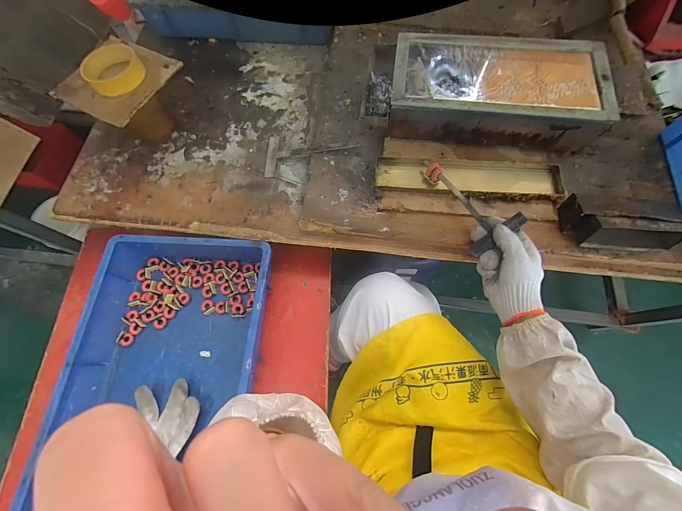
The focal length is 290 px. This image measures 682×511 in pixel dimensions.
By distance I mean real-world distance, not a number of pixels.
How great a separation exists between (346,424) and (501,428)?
21.2 cm

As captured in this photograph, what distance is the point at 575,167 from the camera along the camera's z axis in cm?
49.1

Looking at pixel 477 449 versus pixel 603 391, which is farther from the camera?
pixel 477 449

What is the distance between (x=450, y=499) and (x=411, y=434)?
15.3 centimetres

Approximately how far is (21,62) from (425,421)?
112.8cm

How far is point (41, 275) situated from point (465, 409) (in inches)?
71.38

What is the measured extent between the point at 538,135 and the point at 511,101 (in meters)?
0.07

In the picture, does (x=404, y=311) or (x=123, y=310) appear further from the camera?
(x=123, y=310)

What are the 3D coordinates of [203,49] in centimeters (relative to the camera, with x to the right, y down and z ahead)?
(-31.8, -47.7, 66.8)

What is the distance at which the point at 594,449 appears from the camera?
1.028ft

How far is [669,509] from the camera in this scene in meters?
0.24

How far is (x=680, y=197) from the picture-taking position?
0.45 metres

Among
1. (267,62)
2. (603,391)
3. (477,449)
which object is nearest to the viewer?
(603,391)

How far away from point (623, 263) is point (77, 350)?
2.788 feet

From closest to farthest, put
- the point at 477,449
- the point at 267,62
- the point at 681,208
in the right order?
the point at 477,449 → the point at 681,208 → the point at 267,62

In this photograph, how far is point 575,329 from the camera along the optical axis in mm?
1165

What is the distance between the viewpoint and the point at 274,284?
55.2 centimetres

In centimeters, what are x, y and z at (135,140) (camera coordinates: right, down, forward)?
(-41.0, -22.9, 57.7)

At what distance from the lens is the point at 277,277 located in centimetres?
55.7

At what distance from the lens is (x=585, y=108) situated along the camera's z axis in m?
0.43

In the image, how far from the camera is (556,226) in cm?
45.8

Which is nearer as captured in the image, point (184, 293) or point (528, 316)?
point (528, 316)

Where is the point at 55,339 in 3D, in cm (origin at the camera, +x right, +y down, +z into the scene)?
(-52.6, 15.4, 53.2)
